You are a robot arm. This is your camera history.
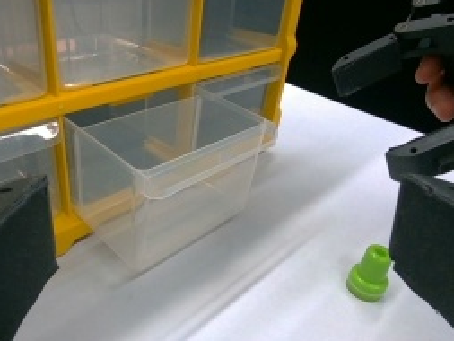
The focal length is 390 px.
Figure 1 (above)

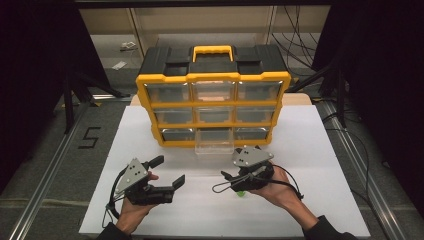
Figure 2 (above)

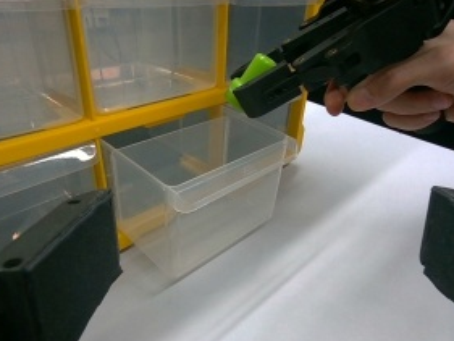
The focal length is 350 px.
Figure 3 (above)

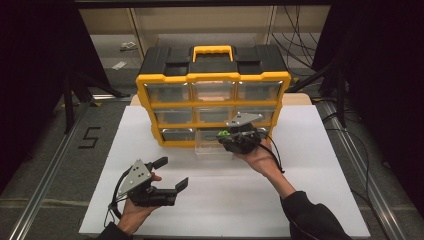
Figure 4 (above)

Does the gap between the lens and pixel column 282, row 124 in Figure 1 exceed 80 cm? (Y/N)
N
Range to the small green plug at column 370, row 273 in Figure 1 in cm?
Roughly 28.4 cm
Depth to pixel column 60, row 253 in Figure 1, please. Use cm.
Roughly 27.7 cm
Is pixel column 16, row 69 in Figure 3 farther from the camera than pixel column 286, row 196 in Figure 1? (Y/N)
N
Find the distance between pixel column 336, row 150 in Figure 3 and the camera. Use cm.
Roughly 50.0 cm
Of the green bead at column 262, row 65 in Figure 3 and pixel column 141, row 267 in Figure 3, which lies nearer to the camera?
The green bead at column 262, row 65 in Figure 3
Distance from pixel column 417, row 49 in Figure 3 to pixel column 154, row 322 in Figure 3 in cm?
Roughly 24.1 cm
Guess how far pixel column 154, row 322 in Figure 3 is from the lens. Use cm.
Roughly 24.3 cm
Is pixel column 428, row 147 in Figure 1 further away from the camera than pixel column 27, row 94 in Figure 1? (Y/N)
N
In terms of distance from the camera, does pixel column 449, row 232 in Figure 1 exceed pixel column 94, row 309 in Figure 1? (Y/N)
N
